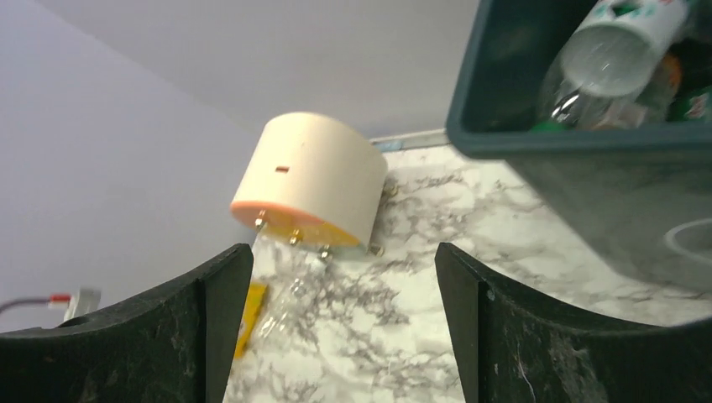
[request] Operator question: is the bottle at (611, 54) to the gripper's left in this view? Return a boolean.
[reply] False
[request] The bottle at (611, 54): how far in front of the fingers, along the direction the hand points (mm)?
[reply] 164 mm
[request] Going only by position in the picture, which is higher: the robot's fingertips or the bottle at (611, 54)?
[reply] The bottle at (611, 54)
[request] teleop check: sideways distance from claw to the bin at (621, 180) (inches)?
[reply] 6.0 in to the right
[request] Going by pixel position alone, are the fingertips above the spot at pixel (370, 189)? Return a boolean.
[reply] False
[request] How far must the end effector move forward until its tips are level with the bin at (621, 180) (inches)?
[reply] 2.1 in
